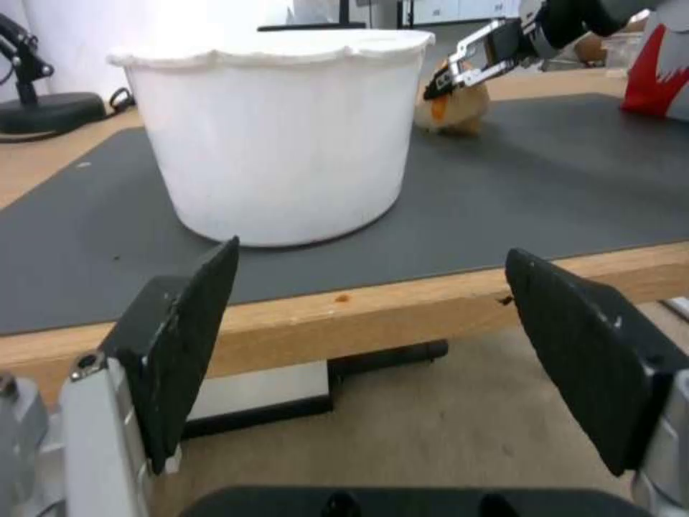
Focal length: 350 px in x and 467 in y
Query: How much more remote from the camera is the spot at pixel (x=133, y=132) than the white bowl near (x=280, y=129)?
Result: 30.0 cm.
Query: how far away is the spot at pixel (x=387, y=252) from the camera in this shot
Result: 23.6 cm.
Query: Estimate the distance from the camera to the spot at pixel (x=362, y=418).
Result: 111.1 cm.
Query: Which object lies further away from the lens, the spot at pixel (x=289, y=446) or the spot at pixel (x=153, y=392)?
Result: The spot at pixel (x=289, y=446).
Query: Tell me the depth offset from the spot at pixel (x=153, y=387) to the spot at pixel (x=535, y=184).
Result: 23.6 cm.
